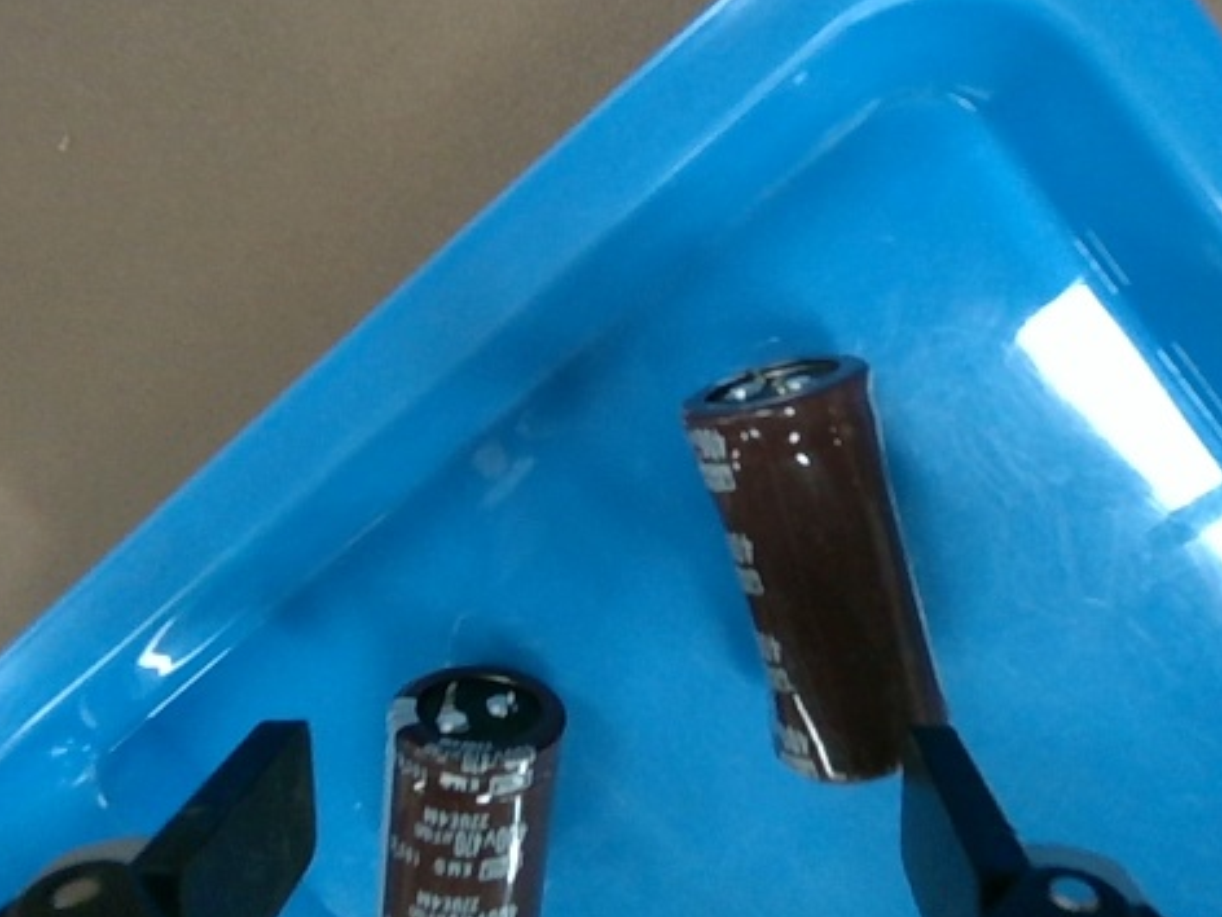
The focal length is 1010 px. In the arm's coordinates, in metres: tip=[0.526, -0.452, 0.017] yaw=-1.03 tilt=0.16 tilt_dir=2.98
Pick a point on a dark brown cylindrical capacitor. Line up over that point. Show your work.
Dark brown cylindrical capacitor: pixel (475, 731)
Going straight down, the gripper lands at: (628, 707)
Gap right in the picture ≈ -0.023 m
Gap up in the picture ≈ 0.004 m
Picture right, in the arm's axes = (cos(yaw), sin(yaw)) = (cos(-1.03), sin(-1.03)) = (0.515, -0.857)
Picture up, in the arm's axes = (-sin(yaw), cos(yaw)) = (0.857, 0.515)
Move = gap right × picture right + gap up × picture up = -0.023 × (0.515, -0.857) + 0.004 × (0.857, 0.515) = (-0.008, 0.022) m
Target = tip + move = (0.526, -0.452) + (-0.008, 0.022) = (0.518, -0.430) m
Length of the move = √((-0.008)² + 0.022²) = 0.023 m
Already lined up (within 0.02 m)? 0.023 ≥ 0.02, so no
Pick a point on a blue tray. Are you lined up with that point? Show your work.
Blue tray: pixel (959, 148)
Going straight down, the gripper lands at: (628, 707)
Gap right in the picture ≈ 0.056 m
Gap up in the picture ≈ 0.099 m
Picture right, in the arm's axes = (cos(yaw), sin(yaw)) = (cos(-1.03), sin(-1.03)) = (0.515, -0.857)
Picture up, in the arm's axes = (-sin(yaw), cos(yaw)) = (0.857, 0.515)
Move = gap right × picture right + gap up × picture up = 0.056 × (0.515, -0.857) + 0.099 × (0.857, 0.515) = (0.114, 0.003) m
Target = tip + move = (0.526, -0.452) + (0.114, 0.003) = (0.640, -0.449) m
Length of the move = √(0.114² + 0.003²) = 0.114 m
Lined up (within 0.02 m)? 0.114 ≥ 0.02, so no
